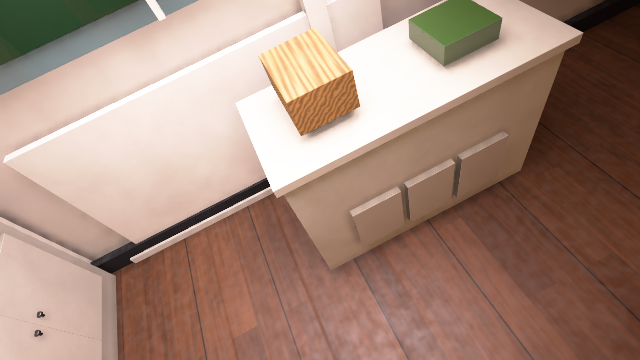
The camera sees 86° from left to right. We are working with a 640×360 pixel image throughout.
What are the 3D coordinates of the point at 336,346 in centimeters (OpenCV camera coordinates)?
(7.3, 73.3, 150.8)

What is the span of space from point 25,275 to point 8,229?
226 millimetres

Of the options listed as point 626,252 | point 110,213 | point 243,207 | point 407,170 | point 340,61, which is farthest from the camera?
point 243,207

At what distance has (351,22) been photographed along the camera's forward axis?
4.980 feet

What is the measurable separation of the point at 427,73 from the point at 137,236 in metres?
1.728

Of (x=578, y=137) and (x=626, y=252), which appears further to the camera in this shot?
(x=578, y=137)

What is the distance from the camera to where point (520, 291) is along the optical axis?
1.451 meters

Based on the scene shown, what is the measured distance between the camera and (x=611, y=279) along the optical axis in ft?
4.571

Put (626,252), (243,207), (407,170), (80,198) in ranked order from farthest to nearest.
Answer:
(243,207)
(80,198)
(626,252)
(407,170)

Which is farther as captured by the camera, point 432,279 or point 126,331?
point 126,331

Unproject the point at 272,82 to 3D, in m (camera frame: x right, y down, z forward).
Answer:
(-0.162, -0.332, 1.165)

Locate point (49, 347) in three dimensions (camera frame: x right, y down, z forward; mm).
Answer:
(-1097, 680, 1389)

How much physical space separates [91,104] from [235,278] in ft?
3.449

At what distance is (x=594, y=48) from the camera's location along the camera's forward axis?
82.47 inches

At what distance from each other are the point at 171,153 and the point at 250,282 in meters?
0.761

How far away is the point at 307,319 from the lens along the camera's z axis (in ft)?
5.267

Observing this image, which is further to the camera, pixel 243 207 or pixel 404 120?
pixel 243 207

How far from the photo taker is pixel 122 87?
140.7 cm

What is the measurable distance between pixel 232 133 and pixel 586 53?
2.164 metres

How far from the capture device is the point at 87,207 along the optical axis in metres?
1.658

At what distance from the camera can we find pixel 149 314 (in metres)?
1.826

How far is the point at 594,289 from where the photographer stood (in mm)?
1388

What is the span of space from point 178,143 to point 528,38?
1.477 m
